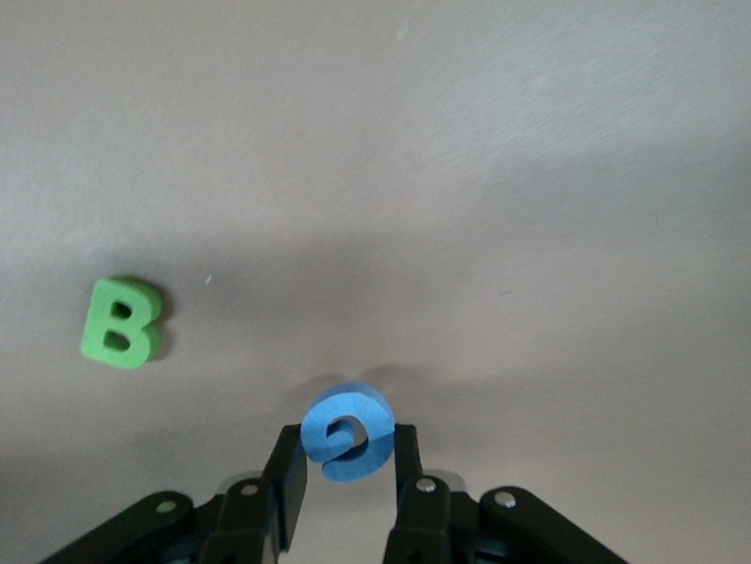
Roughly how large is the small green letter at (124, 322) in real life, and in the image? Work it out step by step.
Actual size ≈ 3.3 cm
Edge pixels: (115, 365), (134, 281)
Size in the image = √((134 - 115)² + (365 - 281)²) = 86 px
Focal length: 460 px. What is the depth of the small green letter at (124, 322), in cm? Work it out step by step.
Distance = focal length · actual size / size in the image = 460 · 3.3 / 86 = 17.7 cm
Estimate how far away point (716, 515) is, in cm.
18.1
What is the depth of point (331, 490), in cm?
18.2
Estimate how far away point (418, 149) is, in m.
0.16
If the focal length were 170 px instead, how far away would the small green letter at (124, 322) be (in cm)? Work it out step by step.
Distance = focal length · actual size / size in the image = 170 · 3.3 / 86 = 6.5 cm
